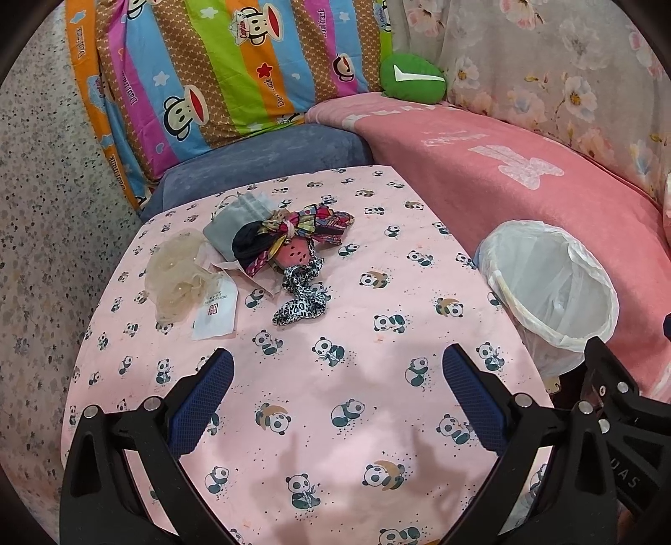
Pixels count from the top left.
point (x=250, y=464) z distance from camera (cm) = 18.2
point (x=153, y=263) depth (from camera) (cm) = 31.3
pink panda-print table in view = true
leopard-print strip visible = true
the white paper tag camera distance (cm) = 30.5
striped cartoon cover (x, y) = (x=218, y=71)
